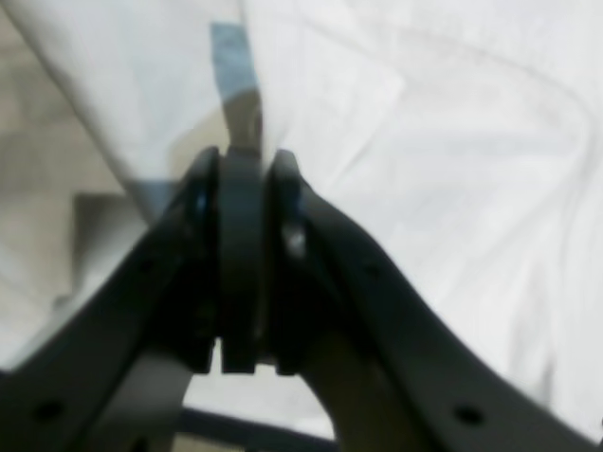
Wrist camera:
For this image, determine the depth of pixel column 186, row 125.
Close to 5.8 in.
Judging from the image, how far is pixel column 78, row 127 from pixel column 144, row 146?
About 0.8 in apart.
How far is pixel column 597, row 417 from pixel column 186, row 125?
Roughly 7.9 in.
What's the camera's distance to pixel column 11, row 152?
5.5 in.
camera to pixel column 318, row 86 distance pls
It's roughly 6.0 in from the lens.
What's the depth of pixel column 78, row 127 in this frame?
It's about 5.6 in away.
